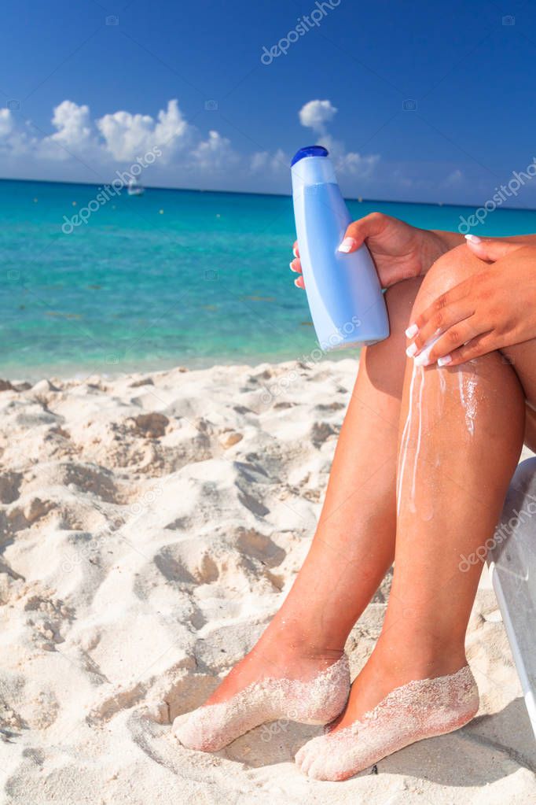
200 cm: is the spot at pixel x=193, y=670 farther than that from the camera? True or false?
False

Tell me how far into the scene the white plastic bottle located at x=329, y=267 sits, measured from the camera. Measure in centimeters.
106.8 cm

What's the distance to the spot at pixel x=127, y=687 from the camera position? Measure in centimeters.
111.2 cm

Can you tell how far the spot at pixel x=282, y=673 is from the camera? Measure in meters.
1.080 m

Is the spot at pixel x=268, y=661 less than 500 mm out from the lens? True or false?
False

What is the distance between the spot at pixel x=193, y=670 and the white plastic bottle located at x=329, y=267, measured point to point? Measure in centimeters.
42.5 cm

